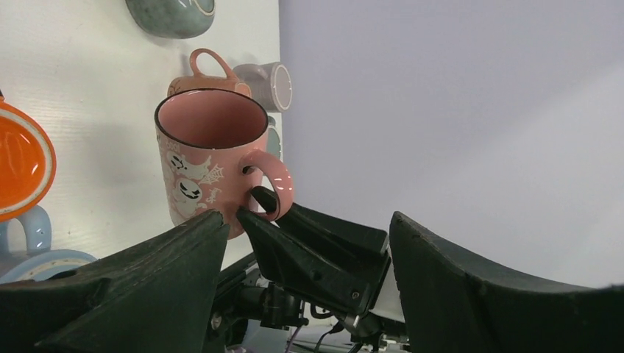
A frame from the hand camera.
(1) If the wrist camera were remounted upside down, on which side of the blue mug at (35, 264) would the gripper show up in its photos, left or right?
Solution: left
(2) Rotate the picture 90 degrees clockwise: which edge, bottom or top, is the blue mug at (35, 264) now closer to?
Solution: top
